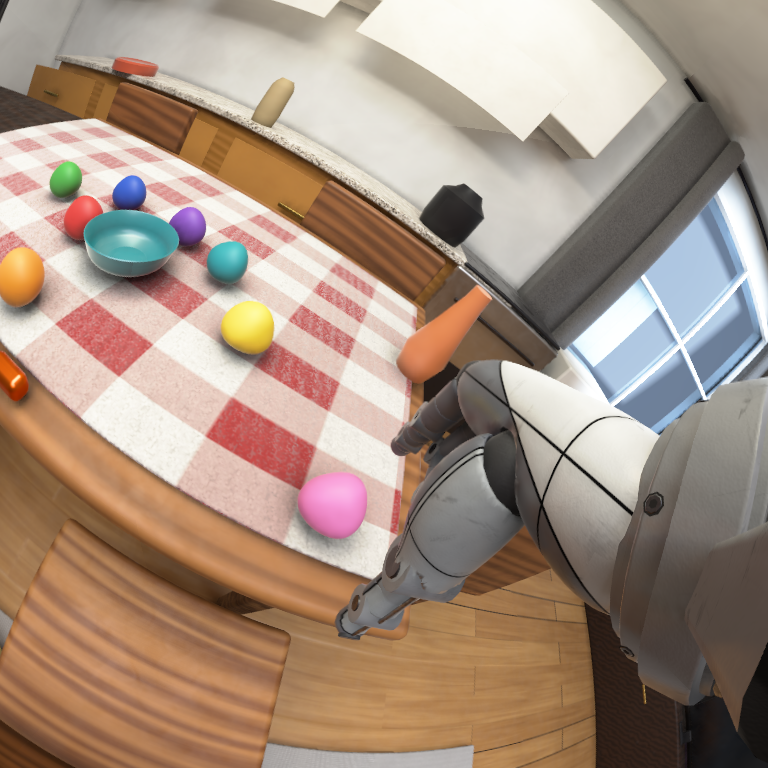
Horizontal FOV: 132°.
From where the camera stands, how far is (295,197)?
1.164 metres

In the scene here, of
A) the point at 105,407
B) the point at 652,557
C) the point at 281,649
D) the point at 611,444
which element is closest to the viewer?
the point at 652,557

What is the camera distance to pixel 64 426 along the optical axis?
21.1cm

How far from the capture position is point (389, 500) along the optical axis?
40.4 centimetres

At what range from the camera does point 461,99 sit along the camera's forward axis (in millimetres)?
1133

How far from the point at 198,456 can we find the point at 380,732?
3.723 feet

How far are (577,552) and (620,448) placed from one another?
22mm

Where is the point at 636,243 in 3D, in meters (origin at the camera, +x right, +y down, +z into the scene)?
(1.308, -0.728, 1.267)

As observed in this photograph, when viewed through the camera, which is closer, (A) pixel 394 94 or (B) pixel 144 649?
(B) pixel 144 649

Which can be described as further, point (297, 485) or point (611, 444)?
point (297, 485)

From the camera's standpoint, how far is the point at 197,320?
39.4cm

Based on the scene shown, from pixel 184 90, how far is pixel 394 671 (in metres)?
2.471

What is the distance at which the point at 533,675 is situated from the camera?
108.9 centimetres

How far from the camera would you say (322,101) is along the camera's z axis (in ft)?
3.925

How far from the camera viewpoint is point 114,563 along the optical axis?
0.329 meters

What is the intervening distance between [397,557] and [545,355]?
151.8cm

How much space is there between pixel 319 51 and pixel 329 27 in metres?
0.152

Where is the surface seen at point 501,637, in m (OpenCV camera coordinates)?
(0.554, 1.196, 1.182)

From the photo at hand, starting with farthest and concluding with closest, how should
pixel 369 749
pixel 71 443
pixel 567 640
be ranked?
1. pixel 567 640
2. pixel 369 749
3. pixel 71 443

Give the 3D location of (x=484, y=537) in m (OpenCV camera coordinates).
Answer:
(0.027, 0.041, 0.080)

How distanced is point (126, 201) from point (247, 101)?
1429mm

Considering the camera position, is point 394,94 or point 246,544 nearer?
point 246,544

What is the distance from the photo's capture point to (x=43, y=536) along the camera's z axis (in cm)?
49.1
